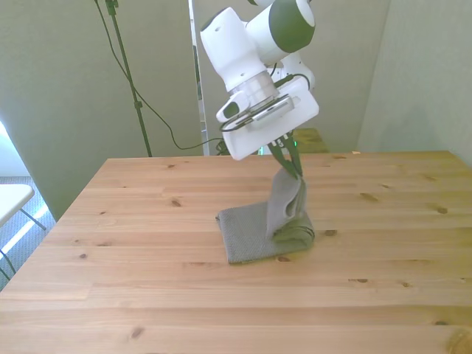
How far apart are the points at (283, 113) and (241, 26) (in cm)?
17.4
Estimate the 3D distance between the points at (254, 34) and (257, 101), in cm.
13.4
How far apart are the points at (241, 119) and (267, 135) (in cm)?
6.1
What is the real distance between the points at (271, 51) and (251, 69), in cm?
7.1
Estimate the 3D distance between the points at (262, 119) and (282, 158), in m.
0.090
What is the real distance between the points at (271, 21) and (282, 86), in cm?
11.6
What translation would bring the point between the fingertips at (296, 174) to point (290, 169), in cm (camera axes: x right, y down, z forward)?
-1.5, -1.1, -1.5
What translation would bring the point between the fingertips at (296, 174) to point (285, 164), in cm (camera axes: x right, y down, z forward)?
-2.5, -2.1, -1.9
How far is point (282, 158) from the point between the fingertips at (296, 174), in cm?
5.1
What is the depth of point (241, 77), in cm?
52.8
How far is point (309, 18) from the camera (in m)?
0.521
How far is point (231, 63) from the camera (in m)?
0.522
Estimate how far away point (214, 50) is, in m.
0.523
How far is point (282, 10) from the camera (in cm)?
50.8
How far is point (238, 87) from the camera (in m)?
0.536
